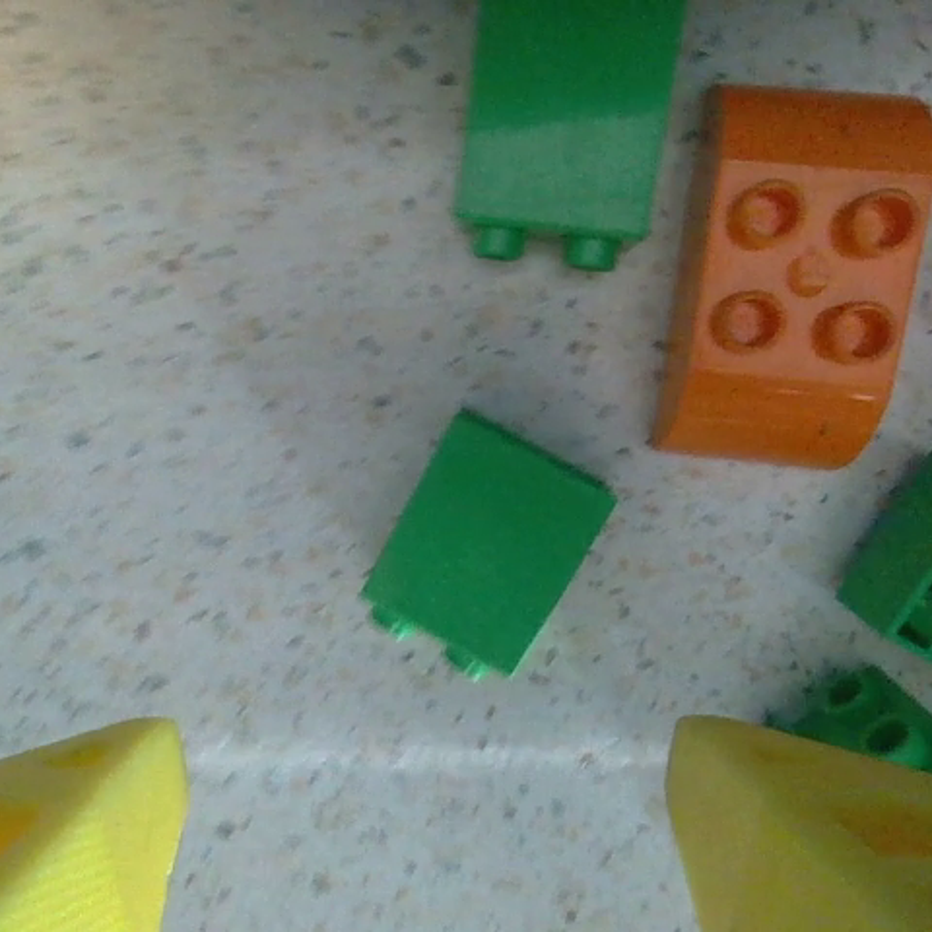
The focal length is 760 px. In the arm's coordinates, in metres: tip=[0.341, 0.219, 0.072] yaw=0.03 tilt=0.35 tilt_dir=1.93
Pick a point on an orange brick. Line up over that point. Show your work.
Orange brick: at (795, 272)
Going straight down, the gripper lands at: (453, 635)
Error right in the picture: about 0.053 m
Error up in the picture: about 0.060 m
Picture right, in the arm's axes = (cos(yaw), sin(yaw)) = (cos(0.03), sin(0.03)) = (1.000, 0.030)
Picture up, in the arm's axes = (-sin(yaw), cos(yaw)) = (-0.030, 1.000)
Move = error right * picture right + error up * picture up = 0.053 * (1.000, 0.030) + 0.060 * (-0.030, 1.000) = (0.051, 0.062) m
New position = tip + move = (0.341, 0.219) + (0.051, 0.062) = (0.392, 0.281) m
Length of the move = sqrt(0.051^2 + 0.062^2) = 0.080 m
Lined up before the move (within 0.02 m)? 0.080 >= 0.02, so no
